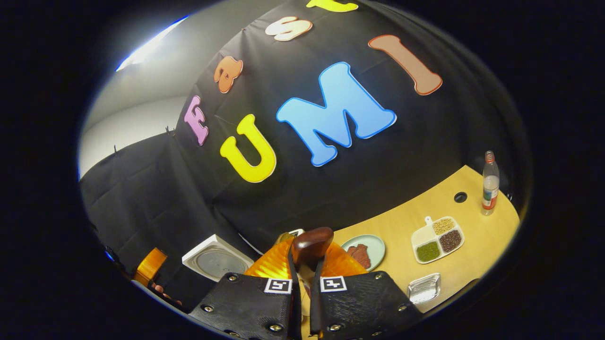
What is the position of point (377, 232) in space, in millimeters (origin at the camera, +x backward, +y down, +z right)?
(-490, 260, 282)

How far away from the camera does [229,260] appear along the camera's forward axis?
0.381 metres

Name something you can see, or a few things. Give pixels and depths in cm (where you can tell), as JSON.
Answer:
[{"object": "small clear dish", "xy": [424, 289]}, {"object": "dark wooden spoon", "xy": [312, 243], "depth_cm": 9.2}, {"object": "bottle", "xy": [490, 184]}, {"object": "wooden table", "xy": [472, 264]}, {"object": "open lid", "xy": [217, 259], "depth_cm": 36.3}]

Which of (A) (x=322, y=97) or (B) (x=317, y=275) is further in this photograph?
(A) (x=322, y=97)

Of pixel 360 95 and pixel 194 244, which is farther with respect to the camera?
pixel 194 244

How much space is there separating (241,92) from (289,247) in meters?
0.695

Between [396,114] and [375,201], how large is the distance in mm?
375

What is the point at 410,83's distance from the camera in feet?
1.012

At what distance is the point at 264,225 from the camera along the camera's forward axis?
2.718 feet

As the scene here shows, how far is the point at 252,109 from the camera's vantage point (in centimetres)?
56.2

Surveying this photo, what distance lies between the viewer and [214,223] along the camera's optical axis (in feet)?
2.708

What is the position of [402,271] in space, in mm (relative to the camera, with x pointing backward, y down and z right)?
(-269, 320, 282)

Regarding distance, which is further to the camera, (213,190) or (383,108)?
(213,190)

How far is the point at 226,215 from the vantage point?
2.966 feet

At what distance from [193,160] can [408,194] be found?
47.16 inches

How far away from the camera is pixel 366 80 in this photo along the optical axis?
1.204 ft

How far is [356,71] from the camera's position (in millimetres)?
364

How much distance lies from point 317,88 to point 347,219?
1.991ft
